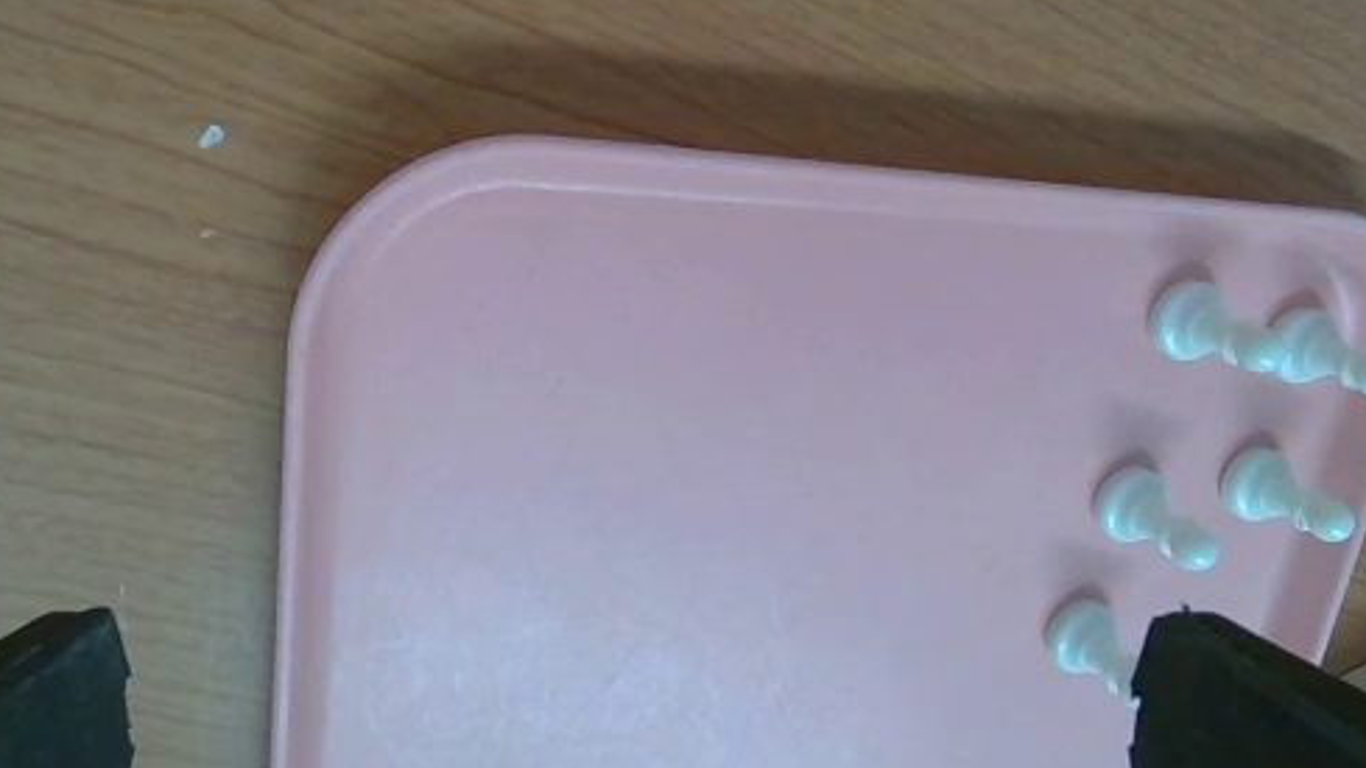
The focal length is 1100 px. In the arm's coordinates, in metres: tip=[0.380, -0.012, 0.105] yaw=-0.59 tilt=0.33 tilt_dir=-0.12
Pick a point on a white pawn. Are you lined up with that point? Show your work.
White pawn: at (1132, 506)
Where the gripper would land: (472, 350)
Error right in the picture ≈ 0.130 m
Error up in the picture ≈ -0.045 m
Picture right, in the arm's axes = (cos(yaw), sin(yaw)) = (cos(-0.59), sin(-0.59)) = (0.831, -0.556)
Picture up, in the arm's axes = (-sin(yaw), cos(yaw)) = (0.556, 0.831)
Move = error right × picture right + error up × picture up = 0.130 × (0.831, -0.556) + (-0.045) × (0.556, 0.831) = (0.083, -0.110) m
Target = tip + move = (0.380, -0.012) + (0.083, -0.110) = (0.463, -0.122) m
Distance to move = √(0.083² + (-0.110)²) = 0.138 m
Lined up (within 0.02 m)? 0.138 ≥ 0.02, so no
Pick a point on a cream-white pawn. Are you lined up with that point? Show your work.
Cream-white pawn: at (1314, 344)
Where the gripper would land: (472, 350)
Error right in the picture ≈ 0.169 m
Error up in the picture ≈ -0.015 m
Picture right, in the arm's axes = (cos(yaw), sin(yaw)) = (cos(-0.59), sin(-0.59)) = (0.831, -0.556)
Picture up, in the arm's axes = (-sin(yaw), cos(yaw)) = (0.556, 0.831)
Move = error right × picture right + error up × picture up = 0.169 × (0.831, -0.556) + (-0.015) × (0.556, 0.831) = (0.132, -0.106) m
Target = tip + move = (0.380, -0.012) + (0.132, -0.106) = (0.512, -0.118) m
Distance to move = √(0.132² + (-0.106)²) = 0.169 m
Lined up (within 0.02 m)? 0.169 ≥ 0.02, so no
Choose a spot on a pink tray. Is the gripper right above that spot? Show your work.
Pink tray: at (699, 462)
Where the gripper would land: (472, 350)
Error right in the picture ≈ 0.040 m
Error up in the picture ≈ -0.026 m
Picture right, in the arm's axes = (cos(yaw), sin(yaw)) = (cos(-0.59), sin(-0.59)) = (0.831, -0.556)
Picture up, in the arm's axes = (-sin(yaw), cos(yaw)) = (0.556, 0.831)
Move = error right × picture right + error up × picture up = 0.040 × (0.831, -0.556) + (-0.026) × (0.556, 0.831) = (0.019, -0.044) m
Target = tip + move = (0.380, -0.012) + (0.019, -0.044) = (0.399, -0.056) m
Distance to move = √(0.019² + (-0.044)²) = 0.048 m
Lined up (within 0.02 m)? 0.048 ≥ 0.02, so no
